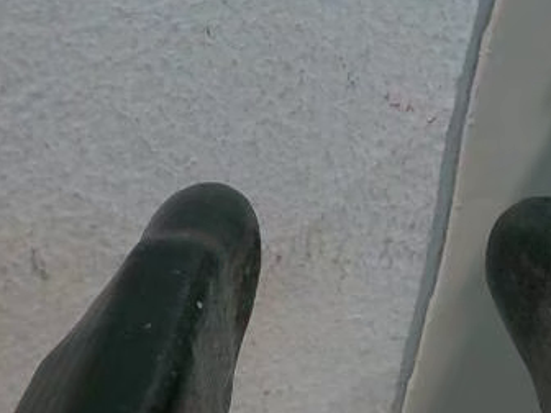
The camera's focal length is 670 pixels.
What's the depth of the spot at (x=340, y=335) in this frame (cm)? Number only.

17.2

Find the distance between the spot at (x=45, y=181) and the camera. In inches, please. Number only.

5.5

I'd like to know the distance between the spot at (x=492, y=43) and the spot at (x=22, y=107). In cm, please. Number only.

10.0

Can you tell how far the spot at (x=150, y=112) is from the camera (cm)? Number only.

13.8

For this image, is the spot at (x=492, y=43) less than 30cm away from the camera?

Yep.

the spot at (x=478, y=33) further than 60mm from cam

Yep.

